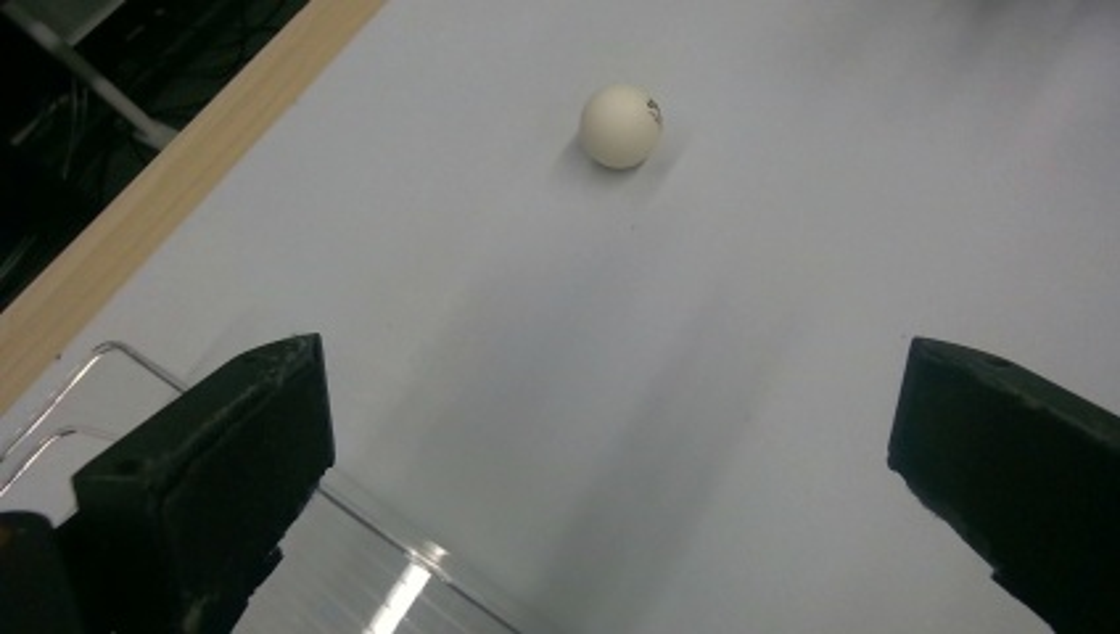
Q1. Depth to the white ball, please.
[1] 27.1 centimeters
[2] 100.8 centimeters
[3] 42.0 centimeters
[4] 65.1 centimeters
A1. [1] 27.1 centimeters

Q2. What's the minimum gripper opening that fits around the white ball?
[1] 2.0 centimeters
[2] 7.8 centimeters
[3] 4.0 centimeters
[4] 1.0 centimeters
A2. [3] 4.0 centimeters

